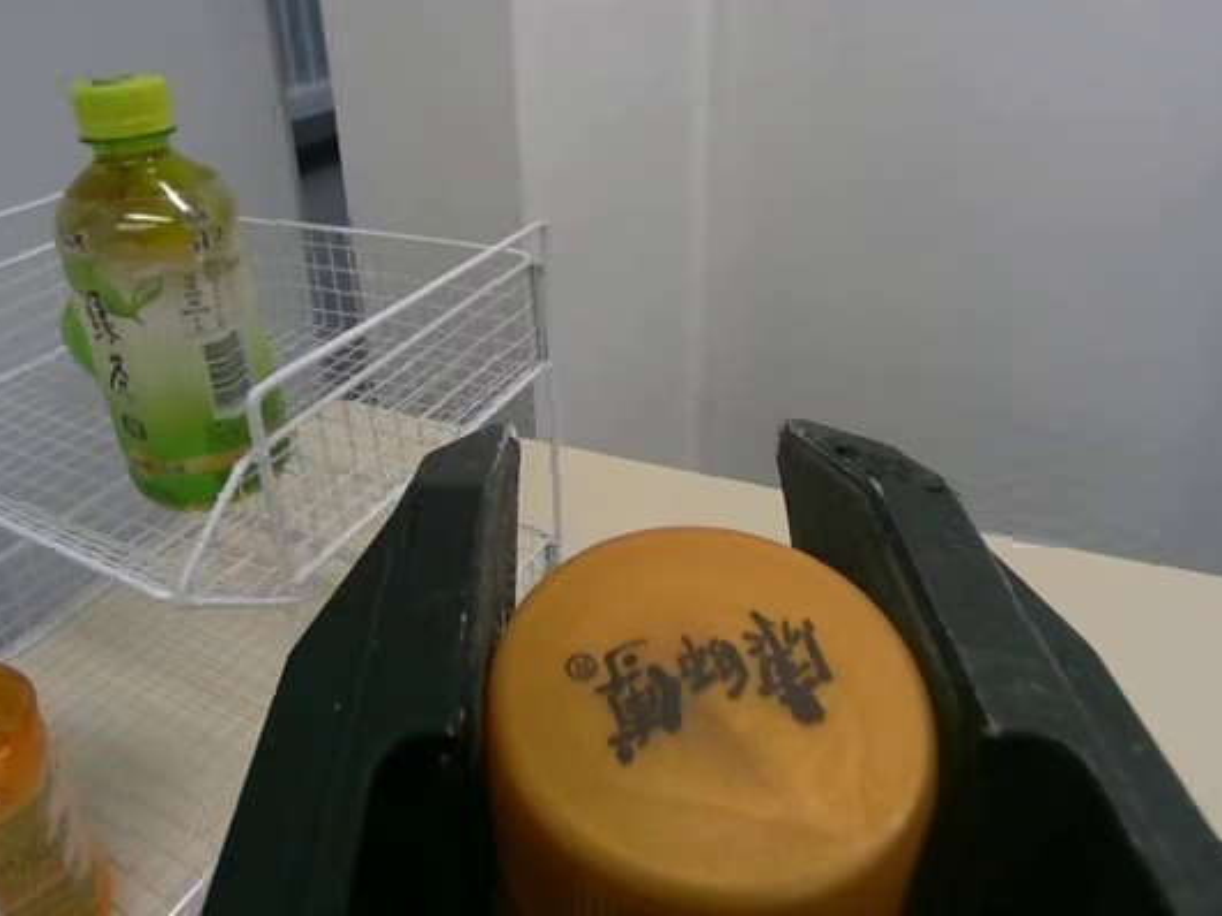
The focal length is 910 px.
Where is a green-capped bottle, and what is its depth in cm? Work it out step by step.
Pixel: (164, 307)
Endpoints: (68, 311), (247, 269)
Apparent span = sqrt((247 - 68)^2 + (311 - 269)^2) = 184 px
Actual span ≈ 6.6 cm
Depth = focal length * actual span / apparent span = 910 * 6.6 / 184 = 32.6 cm
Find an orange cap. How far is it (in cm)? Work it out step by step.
Pixel: (712, 721)
Endpoints: (489, 722), (933, 722)
Apparent span = 933 - 489 = 444 px
Actual span ≈ 3.0 cm
Depth = focal length * actual span / apparent span = 910 * 3.0 / 444 = 6.1 cm
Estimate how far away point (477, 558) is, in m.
0.073
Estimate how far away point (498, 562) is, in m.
0.078
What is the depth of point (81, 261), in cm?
30.7
